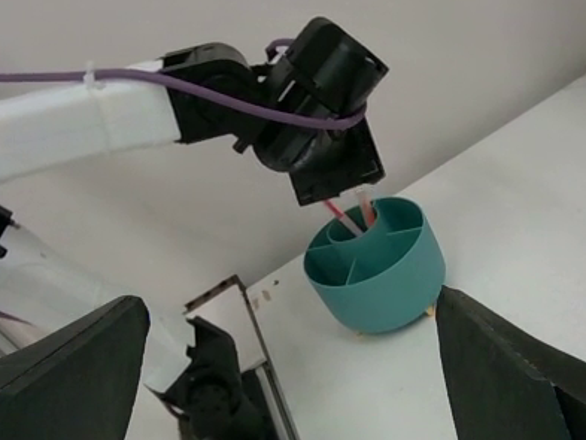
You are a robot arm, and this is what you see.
So how far is the surface at [336, 2] from the surface at [313, 278]?

I get 14.9 inches.

The surface at [88, 251] from the surface at [570, 103], distance?

They're about 28.4 inches apart.

Estimate the true distance between the surface at [24, 109] and the surface at [367, 248].

Roughly 14.0 inches.

